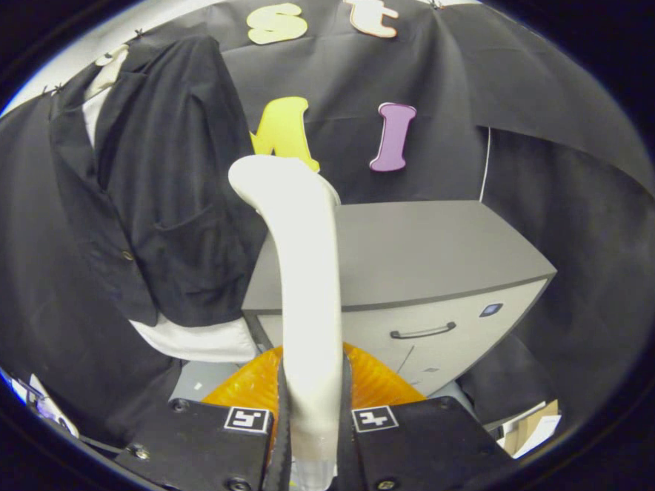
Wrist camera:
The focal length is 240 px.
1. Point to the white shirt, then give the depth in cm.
x=203, y=341, 43.2 cm
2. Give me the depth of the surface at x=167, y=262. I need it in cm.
33.5
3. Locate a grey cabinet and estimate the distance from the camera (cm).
x=429, y=262, 36.1 cm
